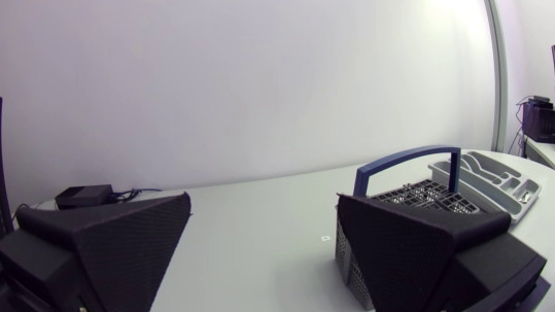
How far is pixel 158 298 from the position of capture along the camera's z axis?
0.318m

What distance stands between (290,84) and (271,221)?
1.459 ft

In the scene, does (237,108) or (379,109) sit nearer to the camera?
(237,108)

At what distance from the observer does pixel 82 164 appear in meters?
0.694

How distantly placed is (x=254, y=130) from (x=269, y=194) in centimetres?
21.9

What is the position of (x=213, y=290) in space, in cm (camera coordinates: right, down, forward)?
(-10.7, 23.8, 34.8)

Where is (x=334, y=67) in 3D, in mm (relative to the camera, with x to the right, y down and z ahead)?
(201, -305, 755)

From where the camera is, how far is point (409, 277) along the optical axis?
5.4 cm

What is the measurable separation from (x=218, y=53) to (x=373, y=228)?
735 millimetres

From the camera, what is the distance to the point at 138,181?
75.4 centimetres

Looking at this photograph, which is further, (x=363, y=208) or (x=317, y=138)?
(x=317, y=138)

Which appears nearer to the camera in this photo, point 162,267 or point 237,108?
point 162,267

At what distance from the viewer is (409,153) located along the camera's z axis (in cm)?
27.9

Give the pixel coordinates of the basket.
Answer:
(397, 186)

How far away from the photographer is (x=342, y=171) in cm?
81.2

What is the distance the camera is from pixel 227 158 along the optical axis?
784mm

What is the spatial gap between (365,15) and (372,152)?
1.741 ft

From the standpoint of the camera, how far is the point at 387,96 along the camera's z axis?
81.8 cm
